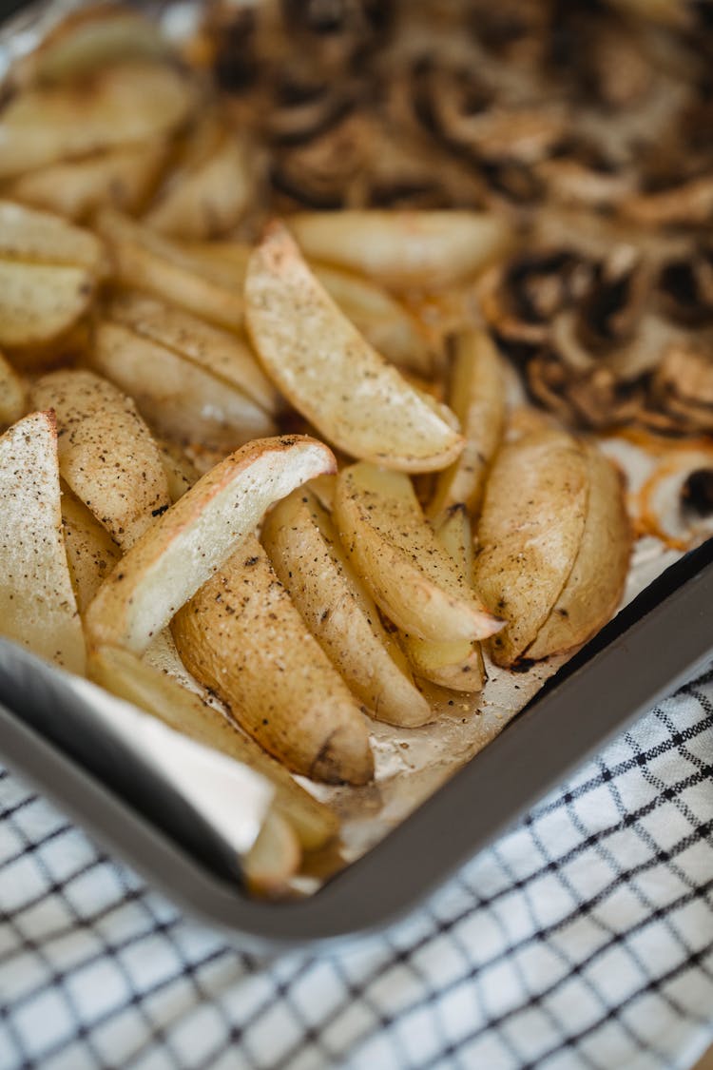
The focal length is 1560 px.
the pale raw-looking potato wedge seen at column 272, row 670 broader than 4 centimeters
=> Nope
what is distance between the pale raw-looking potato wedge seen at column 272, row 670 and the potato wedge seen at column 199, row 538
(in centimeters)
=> 3.7
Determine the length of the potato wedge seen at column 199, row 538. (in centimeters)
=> 7.3
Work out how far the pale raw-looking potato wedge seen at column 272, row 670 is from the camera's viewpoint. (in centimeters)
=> 38.0
